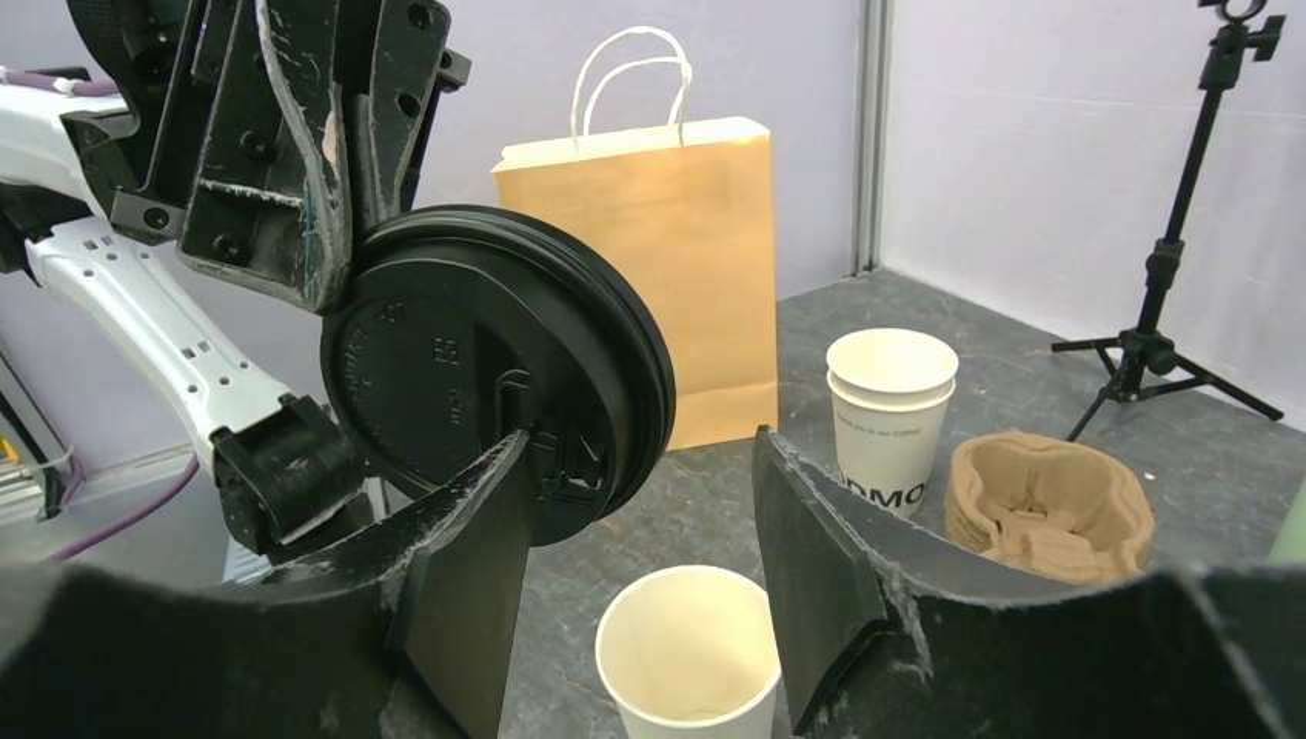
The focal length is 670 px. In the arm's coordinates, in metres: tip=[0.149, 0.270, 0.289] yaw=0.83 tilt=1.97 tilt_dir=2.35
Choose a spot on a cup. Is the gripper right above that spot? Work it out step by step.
Cup: pixel (890, 377)
Where the gripper would land: (642, 446)
Gap right in the image ≈ 0.152 m
Gap up in the image ≈ 0.275 m
Image right, in the arm's axes = (cos(yaw), sin(yaw)) = (cos(0.83), sin(0.83)) = (0.675, 0.738)
Image up, in the arm's axes = (-sin(yaw), cos(yaw)) = (-0.738, 0.675)
Move = gap right * image right + gap up * image up = 0.152 * (0.675, 0.738) + 0.275 * (-0.738, 0.675) = (-0.100, 0.298) m
Target = tip + move = (0.149, 0.270) + (-0.100, 0.298) = (0.049, 0.568) m
Length of the move = sqrt((-0.100)^2 + 0.298^2) = 0.314 m
Lined up (within 0.02 m)? 0.314 >= 0.02, so no
